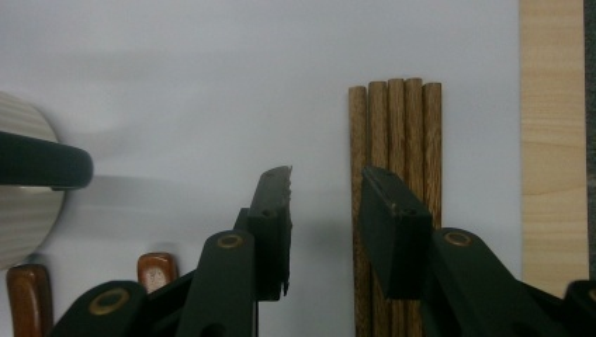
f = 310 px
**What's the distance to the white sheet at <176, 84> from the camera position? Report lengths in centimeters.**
About 14.0 centimeters

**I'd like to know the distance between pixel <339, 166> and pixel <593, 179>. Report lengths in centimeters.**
About 11.8 centimeters

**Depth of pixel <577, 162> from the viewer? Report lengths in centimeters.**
About 13.7 centimeters

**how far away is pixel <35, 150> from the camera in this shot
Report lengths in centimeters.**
About 8.4 centimeters

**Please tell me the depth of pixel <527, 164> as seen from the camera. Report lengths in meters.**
About 0.139 meters

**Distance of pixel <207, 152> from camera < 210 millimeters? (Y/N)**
Y

